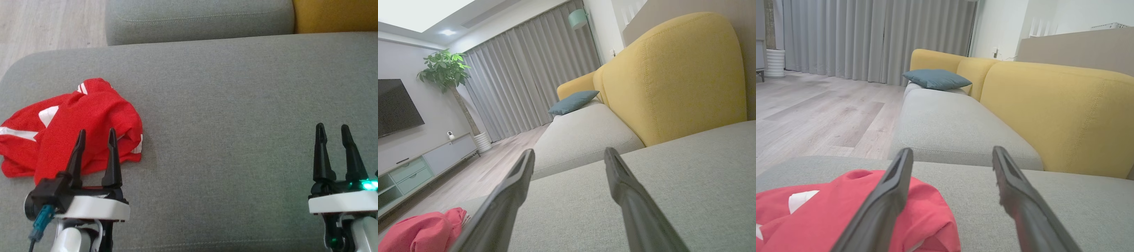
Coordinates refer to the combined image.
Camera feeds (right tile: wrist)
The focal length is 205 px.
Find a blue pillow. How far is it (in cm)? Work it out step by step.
Location: (936, 79)
Opposite edges: (902, 74), (972, 84)
Apparent size = √((972 − 902)² + (84 − 74)²) = 71 px
Physical size ≈ 65.6 cm
Depth = focal length × physical size / apparent size = 205 × 65.6 / 71 = 189.4 cm
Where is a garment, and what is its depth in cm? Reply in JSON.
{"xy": [810, 223], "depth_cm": 19.8}
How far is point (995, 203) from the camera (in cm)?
37.3
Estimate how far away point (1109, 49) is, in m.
0.932
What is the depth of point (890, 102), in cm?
245.9
